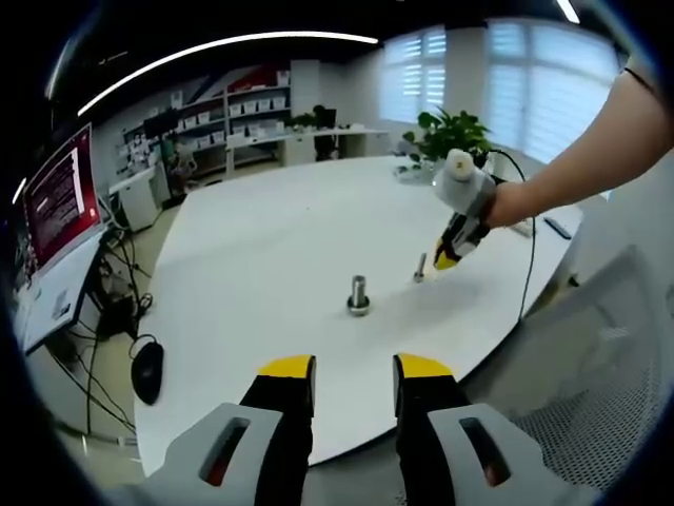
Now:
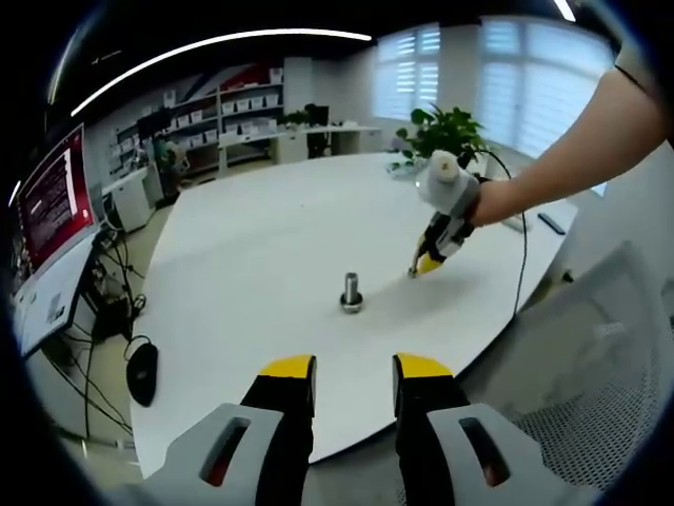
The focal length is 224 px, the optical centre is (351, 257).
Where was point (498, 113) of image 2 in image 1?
[505, 116]
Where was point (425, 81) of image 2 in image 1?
[432, 84]
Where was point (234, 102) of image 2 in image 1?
[241, 104]
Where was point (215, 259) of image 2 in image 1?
[221, 260]
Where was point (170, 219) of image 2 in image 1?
[176, 220]
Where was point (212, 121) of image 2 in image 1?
[219, 123]
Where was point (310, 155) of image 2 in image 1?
[317, 158]
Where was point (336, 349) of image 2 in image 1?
[341, 352]
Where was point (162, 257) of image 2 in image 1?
[169, 257]
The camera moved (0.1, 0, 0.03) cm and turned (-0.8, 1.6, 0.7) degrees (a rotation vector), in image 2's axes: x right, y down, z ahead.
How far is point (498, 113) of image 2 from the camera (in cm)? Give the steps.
In image 1: (505, 116)
Lens distortion: too large to triangulate
Depth by eye ≈ 169.8 cm
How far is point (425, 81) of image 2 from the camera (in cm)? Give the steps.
In image 1: (432, 84)
Lens distortion: too large to triangulate
Depth by eye ≈ 232.4 cm
